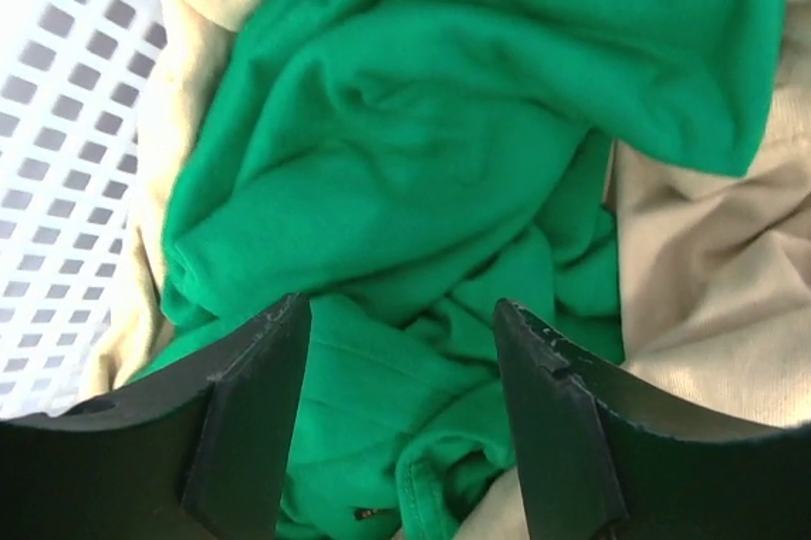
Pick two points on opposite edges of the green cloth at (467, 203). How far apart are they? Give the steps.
Physical size ≈ 13.3 cm
Opposite edges: (234, 49), (618, 303)
Size in pixels = √((618 - 234)² + (303 - 49)²) = 460 px
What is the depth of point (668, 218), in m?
0.160
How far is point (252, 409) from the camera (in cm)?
9.7
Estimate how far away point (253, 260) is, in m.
0.158
